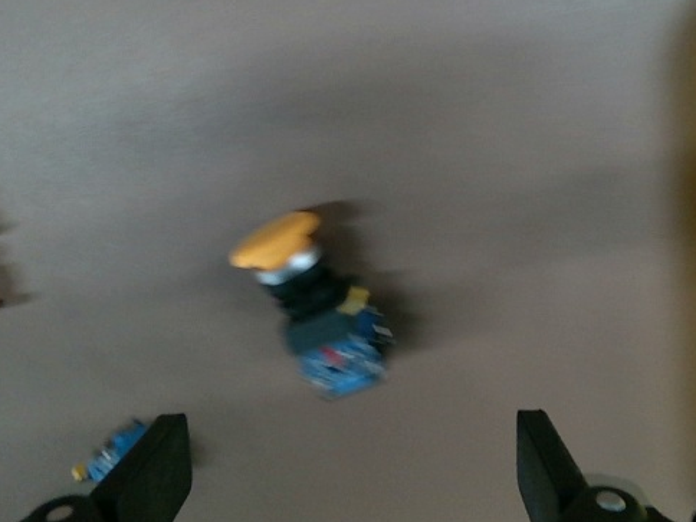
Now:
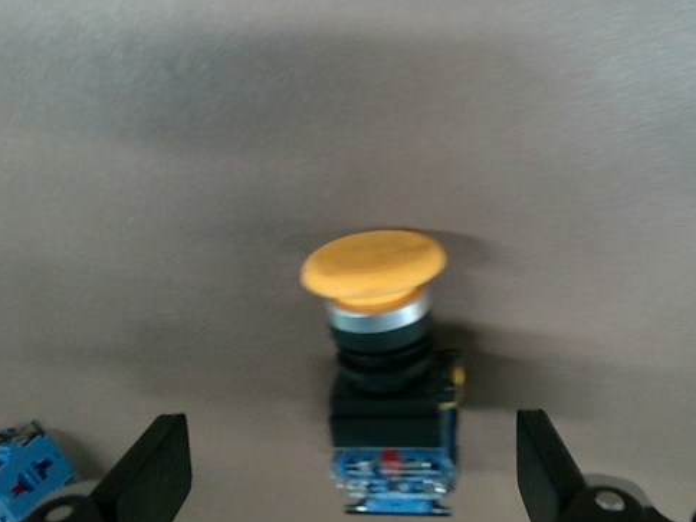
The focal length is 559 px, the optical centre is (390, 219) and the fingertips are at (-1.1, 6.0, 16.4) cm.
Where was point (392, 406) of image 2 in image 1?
[318, 321]
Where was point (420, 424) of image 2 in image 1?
[338, 327]
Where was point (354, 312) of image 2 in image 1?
[271, 271]
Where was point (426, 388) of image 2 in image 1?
[335, 303]
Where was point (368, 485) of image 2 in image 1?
[330, 378]
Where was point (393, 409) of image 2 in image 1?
[320, 323]
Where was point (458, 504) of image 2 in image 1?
[393, 375]
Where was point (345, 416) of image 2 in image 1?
[295, 338]
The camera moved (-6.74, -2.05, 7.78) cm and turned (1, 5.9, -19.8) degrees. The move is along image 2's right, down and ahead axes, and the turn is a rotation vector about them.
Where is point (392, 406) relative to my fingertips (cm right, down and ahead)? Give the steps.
In image 1: (318, 321)
Lens distortion: small
Without the rotation = (318, 321) rotated by (-1, -5.9, 19.8) degrees = (226, 292)
Disparity in x = 226 − 392 = -166 px
Pixels from centre = 226 − 390 = -164 px
Depth = (focal length × move right − pixels from centre × move ahead) ÷ disparity = (559 × (-6.74) − (-164) × 7.78) ÷ (-166) = (-3767.66 − (-1275.92)) ÷ (-166) = -2491.74 ÷ (-166) = 15.0 cm
Right of the camera = (x − centre x) × depth ÷ focal length = (392 − 390) × 15.0 ÷ 559 = 0.1 cm
Down from the camera = (y − centre y) × depth ÷ focal length = (406 − 219) × 15.0 ÷ 559 = 5.0 cm
Offset = (right, down, depth) − fingertips = (0.1, 5.0, 15.0) − (-1.1, 6.0, 16.4) = (1.2, -1.0, -1.4) cm
If I closed now, would that point be between the fingertips? maybe
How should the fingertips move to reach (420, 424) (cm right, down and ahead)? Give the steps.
In image 1: (338, 327)
Lens distortion: small
Without the rotation = (338, 327) rotated by (-1, -5.9, 19.8) degrees = (244, 304)
Disparity in x = 244 − 420 = -176 px
Pixels from centre = 244 − 390 = -146 px
Depth = (focal length × move right − pixels from centre × move ahead) ÷ disparity = (559 × (-6.74) − (-146) × 7.78) ÷ (-176) = (-3767.66 − (-1135.88)) ÷ (-176) = -2631.78 ÷ (-176) = 15.0 cm
Right of the camera = (x − centre x) × depth ÷ focal length = (420 − 390) × 15.0 ÷ 559 = 0.8 cm
Down from the camera = (y − centre y) × depth ÷ focal length = (424 − 219) × 15.0 ÷ 559 = 5.5 cm
Offset = (right, down, depth) − fingertips = (0.8, 5.5, 15.0) − (-1.1, 6.0, 16.4) = (1.9, -0.5, -1.4) cm
If I closed now, would that point be between the fingertips? yes
